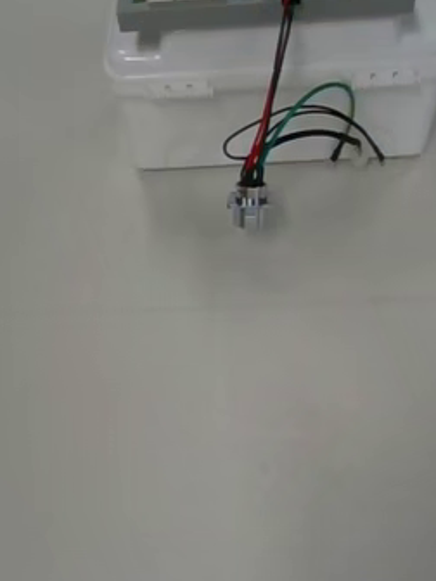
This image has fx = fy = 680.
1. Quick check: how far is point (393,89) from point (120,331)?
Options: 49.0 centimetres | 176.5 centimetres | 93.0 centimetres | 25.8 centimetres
25.8 centimetres
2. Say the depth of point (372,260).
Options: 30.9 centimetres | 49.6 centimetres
49.6 centimetres
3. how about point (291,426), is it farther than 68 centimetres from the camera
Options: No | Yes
No
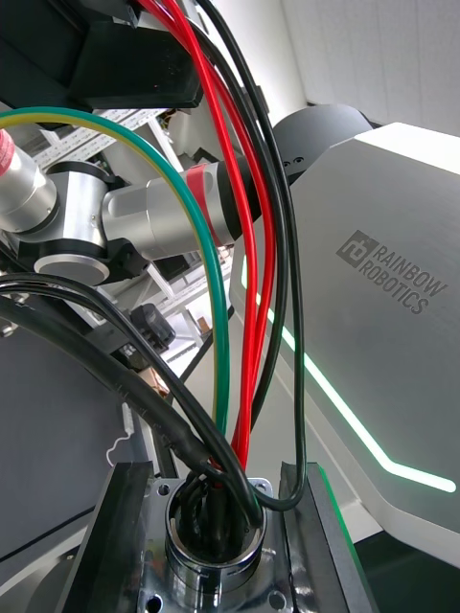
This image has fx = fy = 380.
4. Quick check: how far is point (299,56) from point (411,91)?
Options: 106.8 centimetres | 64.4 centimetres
106.8 centimetres
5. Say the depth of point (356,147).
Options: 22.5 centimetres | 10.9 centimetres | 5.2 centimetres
22.5 centimetres
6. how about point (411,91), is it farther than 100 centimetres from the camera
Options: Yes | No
Yes
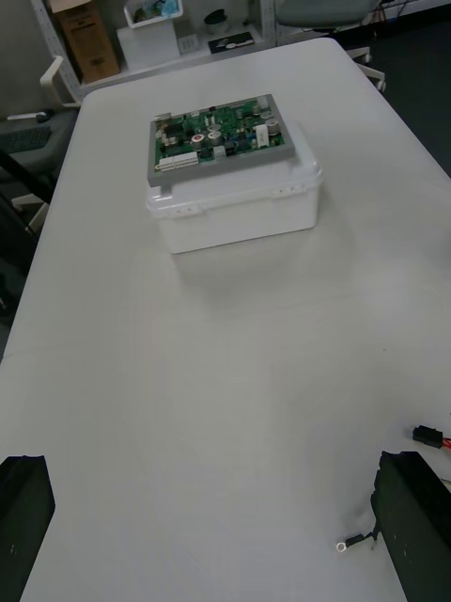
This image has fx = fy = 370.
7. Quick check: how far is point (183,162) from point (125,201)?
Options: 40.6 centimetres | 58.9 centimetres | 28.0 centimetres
28.0 centimetres
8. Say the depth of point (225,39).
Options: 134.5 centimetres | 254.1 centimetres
254.1 centimetres
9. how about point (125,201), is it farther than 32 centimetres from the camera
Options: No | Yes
Yes
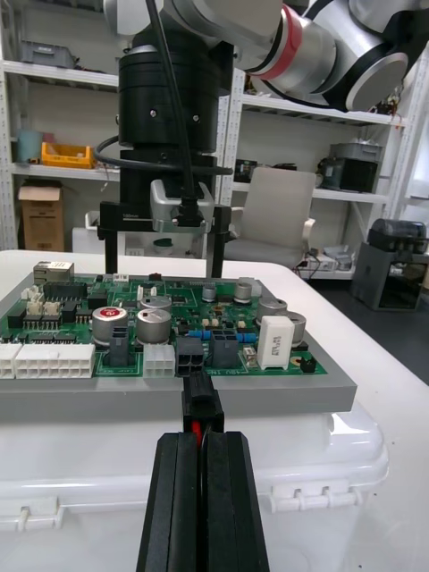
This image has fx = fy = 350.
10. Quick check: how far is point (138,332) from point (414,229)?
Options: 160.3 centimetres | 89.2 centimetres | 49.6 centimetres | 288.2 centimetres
288.2 centimetres
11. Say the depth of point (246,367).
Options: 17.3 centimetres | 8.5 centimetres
17.3 centimetres
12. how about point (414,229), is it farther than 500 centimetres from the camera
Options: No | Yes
No
